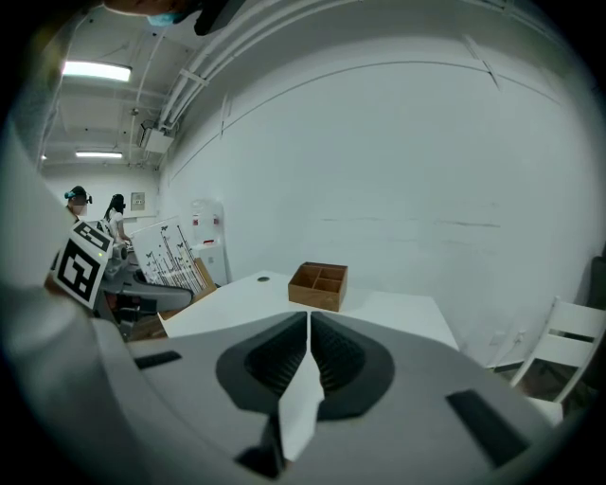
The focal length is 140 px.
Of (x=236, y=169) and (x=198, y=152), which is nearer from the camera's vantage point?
(x=236, y=169)

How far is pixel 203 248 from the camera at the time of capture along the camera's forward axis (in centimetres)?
117.9

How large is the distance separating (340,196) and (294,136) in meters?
0.55

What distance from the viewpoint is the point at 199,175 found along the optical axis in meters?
1.56

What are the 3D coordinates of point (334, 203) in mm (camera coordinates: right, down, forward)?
(174, -220, 802)

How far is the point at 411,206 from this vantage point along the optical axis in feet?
2.01

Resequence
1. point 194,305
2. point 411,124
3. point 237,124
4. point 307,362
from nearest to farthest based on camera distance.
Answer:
point 307,362, point 194,305, point 411,124, point 237,124

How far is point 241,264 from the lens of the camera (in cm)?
125.8

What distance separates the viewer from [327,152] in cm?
78.0

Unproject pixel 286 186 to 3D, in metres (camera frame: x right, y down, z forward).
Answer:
(-0.124, -0.378, 0.940)

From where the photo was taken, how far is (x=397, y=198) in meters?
0.64

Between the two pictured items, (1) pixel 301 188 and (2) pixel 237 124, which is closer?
(1) pixel 301 188

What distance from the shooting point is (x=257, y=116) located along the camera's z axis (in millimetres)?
1006

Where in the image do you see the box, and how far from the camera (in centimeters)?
(317, 286), 50.8 centimeters

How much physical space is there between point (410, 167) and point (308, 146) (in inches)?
24.40

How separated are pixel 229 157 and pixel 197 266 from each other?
1442 mm

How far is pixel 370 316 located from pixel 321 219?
0.59 m

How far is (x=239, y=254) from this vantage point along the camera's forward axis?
1.26 m
